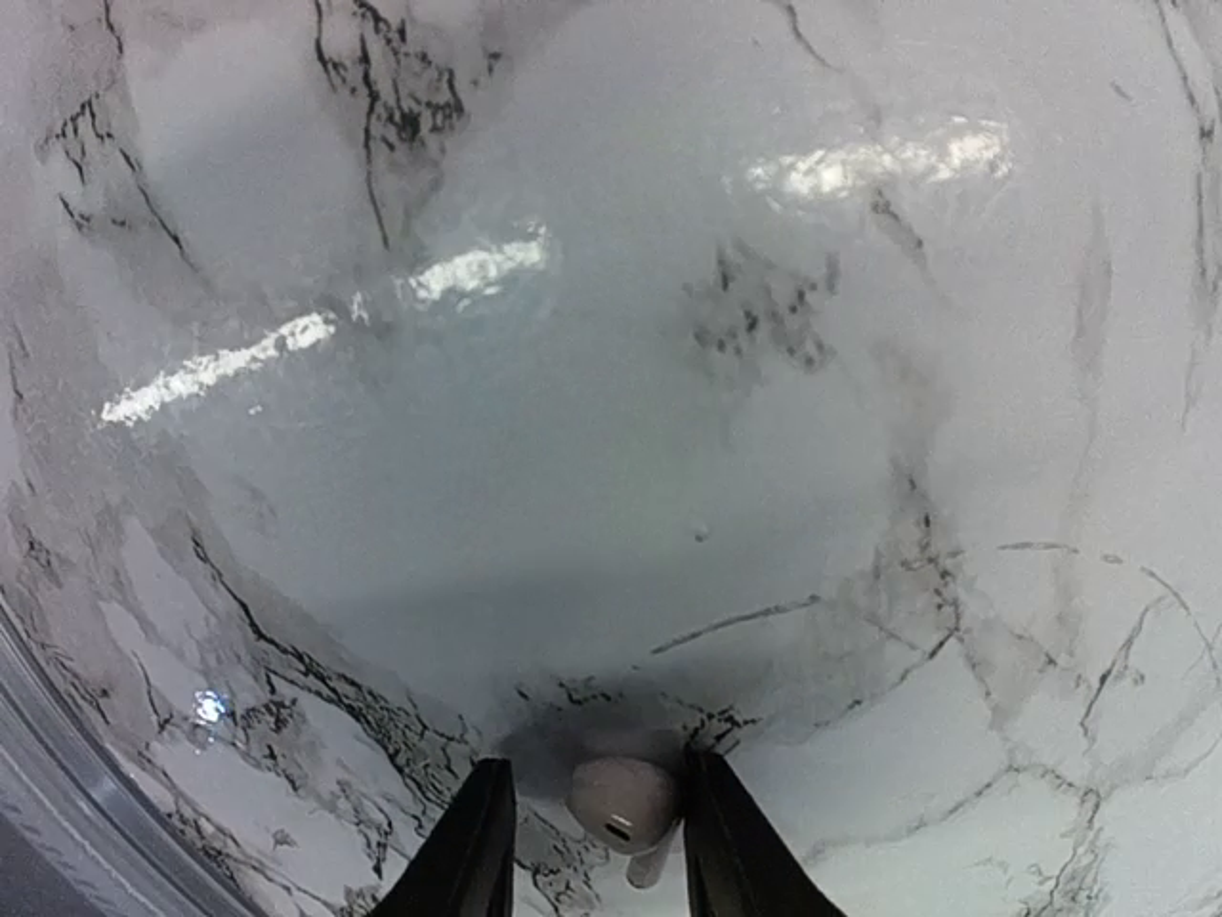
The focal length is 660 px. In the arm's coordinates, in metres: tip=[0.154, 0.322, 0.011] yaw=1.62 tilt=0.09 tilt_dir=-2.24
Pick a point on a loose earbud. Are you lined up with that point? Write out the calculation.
Loose earbud: at (621, 803)
Where the gripper would land: (602, 788)
Offset right in the image ≈ 0.003 m
Offset up in the image ≈ 0.004 m
Image right, in the arm's axes = (cos(yaw), sin(yaw)) = (cos(1.62), sin(1.62)) = (-0.049, 0.999)
Image up, in the arm's axes = (-sin(yaw), cos(yaw)) = (-0.999, -0.049)
Move = offset right × image right + offset up × image up = 0.003 × (-0.049, 0.999) + 0.004 × (-0.999, -0.049) = (-0.004, 0.003) m
New position = tip + move = (0.154, 0.322) + (-0.004, 0.003) = (0.150, 0.325) m
Length of the move = √((-0.004)² + 0.003²) = 0.005 m
Lined up (within 0.02 m)? 0.005 < 0.02, so yes
